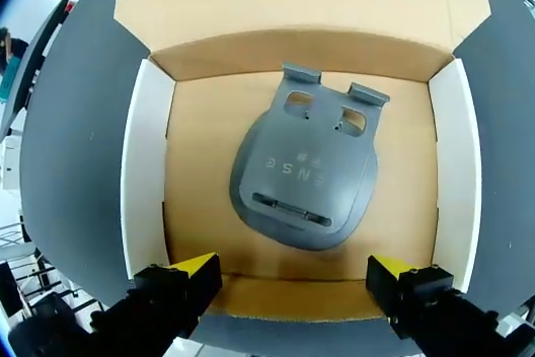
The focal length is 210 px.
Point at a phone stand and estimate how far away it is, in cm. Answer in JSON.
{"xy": [307, 183], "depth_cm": 10.4}
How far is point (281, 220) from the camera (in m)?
0.105
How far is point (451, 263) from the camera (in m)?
0.091
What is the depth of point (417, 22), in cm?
7.8
